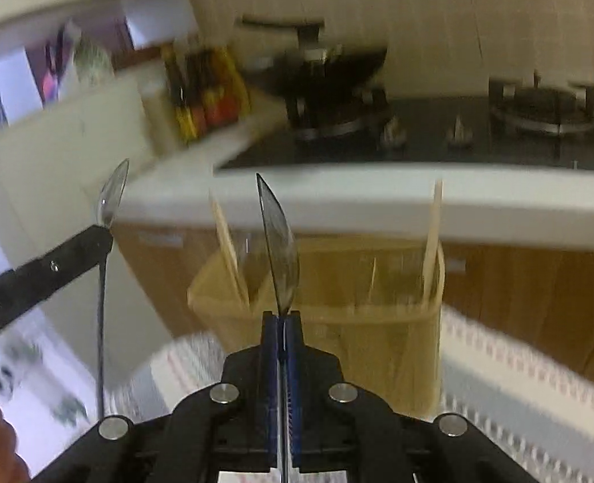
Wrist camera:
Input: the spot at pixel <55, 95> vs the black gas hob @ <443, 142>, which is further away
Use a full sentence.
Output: Between the spot at pixel <55, 95> and the black gas hob @ <443, 142>, the more distant from the lens is the spot at pixel <55, 95>.
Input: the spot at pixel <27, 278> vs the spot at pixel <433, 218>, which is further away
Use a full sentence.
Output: Between the spot at pixel <27, 278> and the spot at pixel <433, 218>, the more distant from the lens is the spot at pixel <433, 218>.
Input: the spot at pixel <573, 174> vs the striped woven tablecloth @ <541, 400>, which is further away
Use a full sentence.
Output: Between the spot at pixel <573, 174> and the striped woven tablecloth @ <541, 400>, the more distant from the lens is the spot at pixel <573, 174>.
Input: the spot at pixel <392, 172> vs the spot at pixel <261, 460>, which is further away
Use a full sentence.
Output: Between the spot at pixel <392, 172> and the spot at pixel <261, 460>, the more distant from the lens is the spot at pixel <392, 172>.
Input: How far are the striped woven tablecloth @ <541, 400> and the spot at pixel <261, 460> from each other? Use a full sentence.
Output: The actual distance between the striped woven tablecloth @ <541, 400> and the spot at pixel <261, 460> is close to 29.3 centimeters.
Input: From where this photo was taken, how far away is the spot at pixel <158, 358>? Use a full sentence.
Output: The z-distance from the camera to the spot at pixel <158, 358> is 42.9 centimeters.
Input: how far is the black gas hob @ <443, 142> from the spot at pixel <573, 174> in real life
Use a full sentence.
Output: The real-world distance between the spot at pixel <573, 174> and the black gas hob @ <443, 142> is approximately 19.9 centimeters.
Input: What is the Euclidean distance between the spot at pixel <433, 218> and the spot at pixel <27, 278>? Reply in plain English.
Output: Straight-line distance, the spot at pixel <433, 218> to the spot at pixel <27, 278>: 23.9 centimeters.
